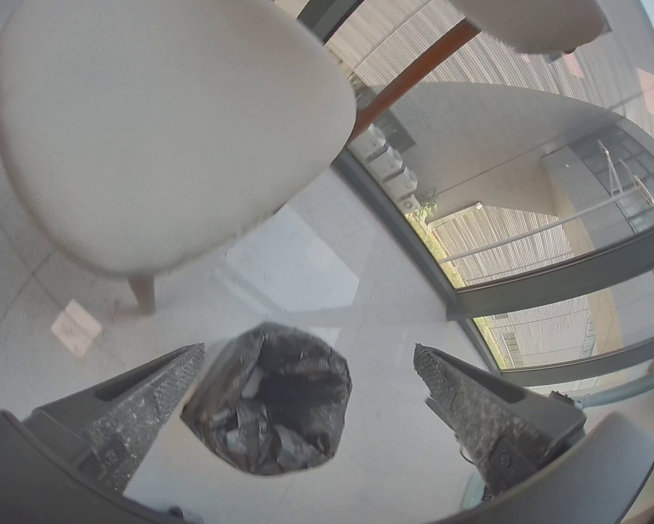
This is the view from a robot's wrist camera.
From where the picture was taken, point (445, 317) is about 1.230m away.
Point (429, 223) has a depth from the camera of 1.018m.
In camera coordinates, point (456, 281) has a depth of 1.227m.
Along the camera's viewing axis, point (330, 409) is 0.323m out.
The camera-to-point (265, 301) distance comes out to 0.573m.
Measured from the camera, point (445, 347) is 1.169m away.
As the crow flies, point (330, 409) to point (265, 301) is 0.330m.
